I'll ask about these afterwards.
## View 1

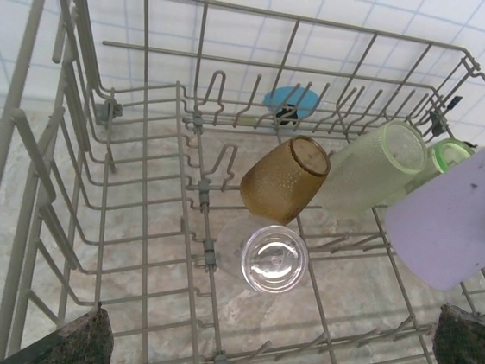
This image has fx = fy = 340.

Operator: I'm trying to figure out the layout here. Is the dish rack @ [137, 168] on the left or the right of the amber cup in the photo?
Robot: Left.
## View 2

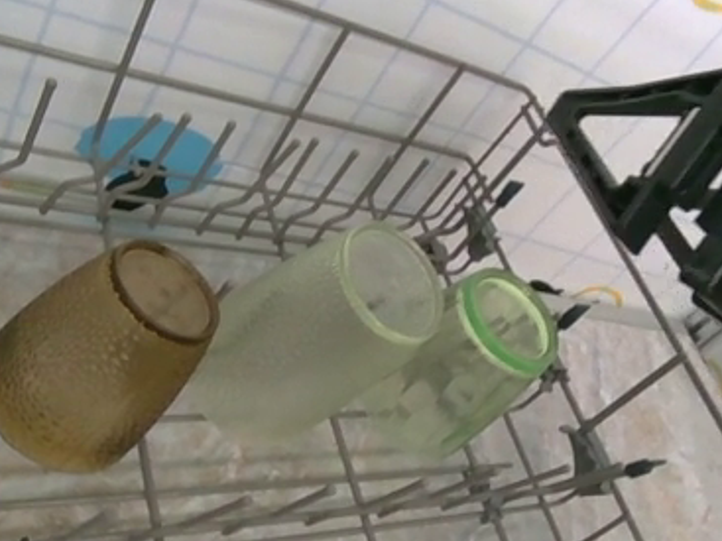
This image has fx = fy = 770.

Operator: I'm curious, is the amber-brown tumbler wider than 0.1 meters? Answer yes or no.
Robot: No.
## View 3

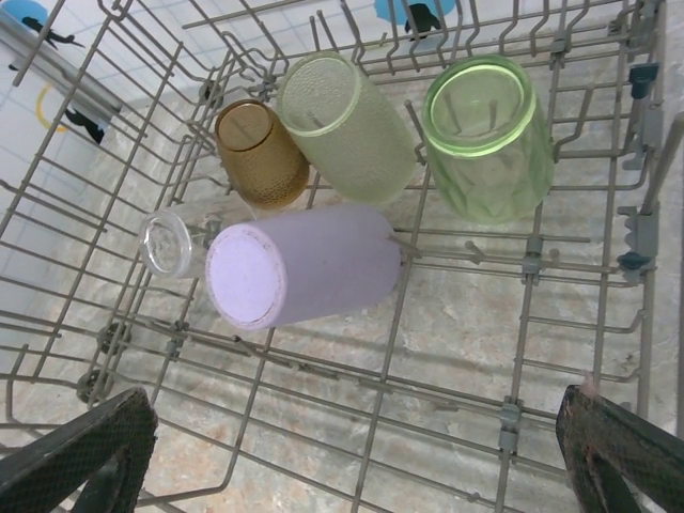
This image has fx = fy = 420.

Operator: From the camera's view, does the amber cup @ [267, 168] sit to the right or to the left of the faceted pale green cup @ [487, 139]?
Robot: Left.
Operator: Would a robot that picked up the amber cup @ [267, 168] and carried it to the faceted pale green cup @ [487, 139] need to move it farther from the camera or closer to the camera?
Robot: Closer.
